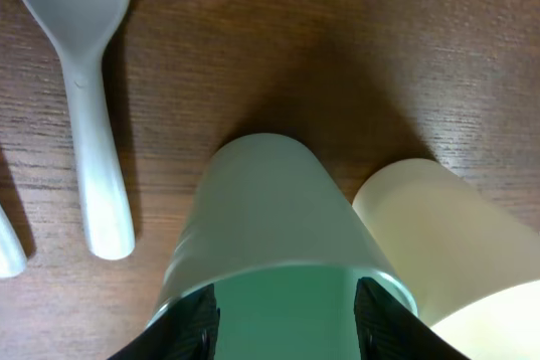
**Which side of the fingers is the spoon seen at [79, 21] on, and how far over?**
7.1 cm left

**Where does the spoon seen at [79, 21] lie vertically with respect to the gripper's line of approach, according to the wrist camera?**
7.2 cm up

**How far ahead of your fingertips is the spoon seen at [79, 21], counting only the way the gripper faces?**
5.1 cm

